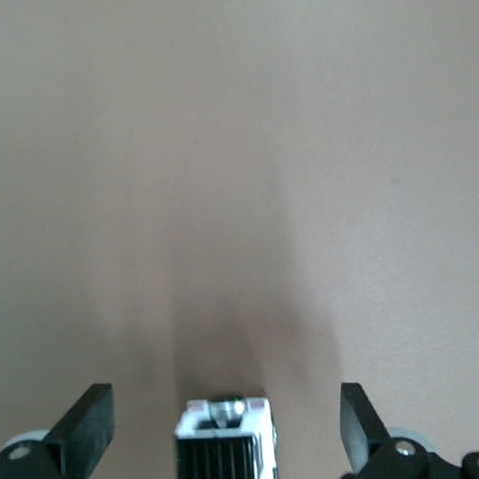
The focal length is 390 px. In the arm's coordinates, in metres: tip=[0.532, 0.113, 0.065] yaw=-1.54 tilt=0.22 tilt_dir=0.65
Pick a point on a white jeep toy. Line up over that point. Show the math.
White jeep toy: at (225, 434)
Going straight down, the gripper lands at: (251, 354)
Offset right in the picture ≈ -0.006 m
Offset up in the picture ≈ -0.025 m
Picture right, in the arm's axes = (cos(yaw), sin(yaw)) = (cos(-1.54), sin(-1.54)) = (0.031, -1.000)
Picture up, in the arm's axes = (-sin(yaw), cos(yaw)) = (1.000, 0.031)
Move = offset right × picture right + offset up × picture up = -0.006 × (0.031, -1.000) + (-0.025) × (1.000, 0.031) = (-0.025, 0.005) m
Goal = tip + move = (0.532, 0.113) + (-0.025, 0.005) = (0.507, 0.118) m
Distance to move = √((-0.025)² + 0.005²) = 0.025 m
Lined up before moving (within 0.02 m)? 0.025 ≥ 0.02, so no
